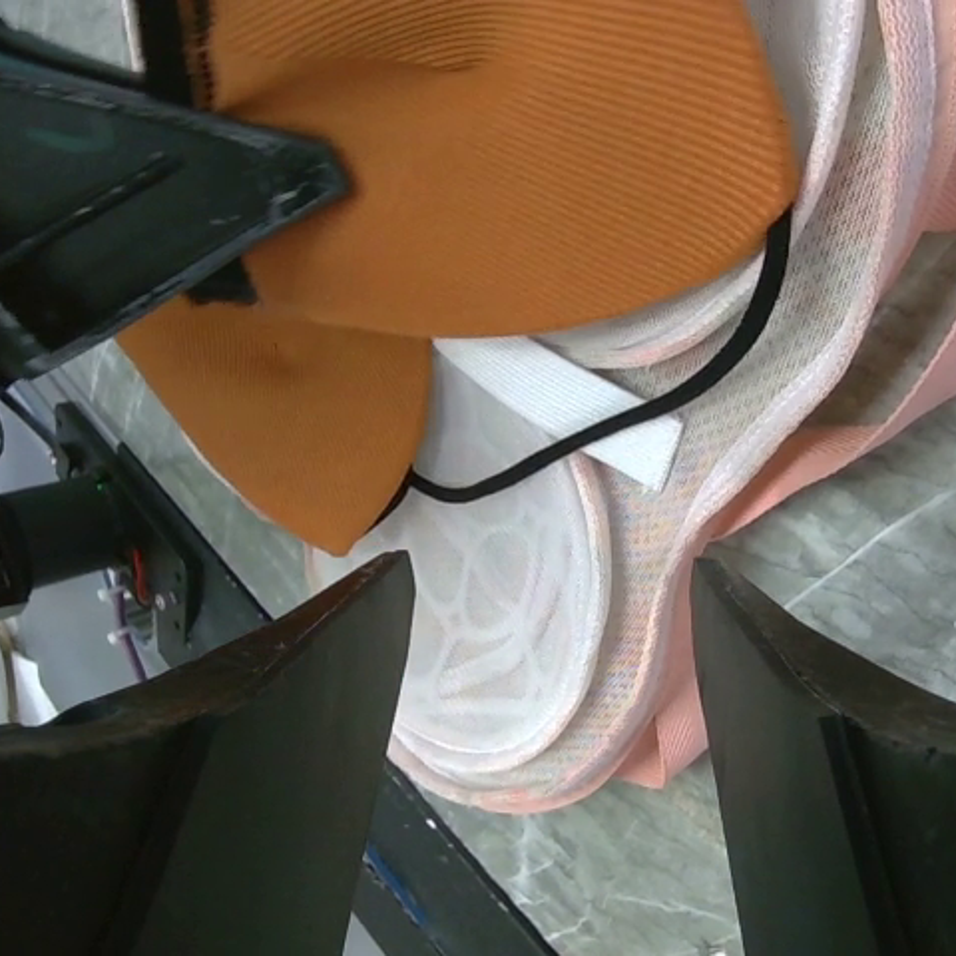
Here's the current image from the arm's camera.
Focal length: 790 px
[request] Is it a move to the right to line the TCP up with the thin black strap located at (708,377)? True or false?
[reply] True
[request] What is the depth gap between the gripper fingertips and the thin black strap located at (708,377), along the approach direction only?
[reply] About 51 millimetres
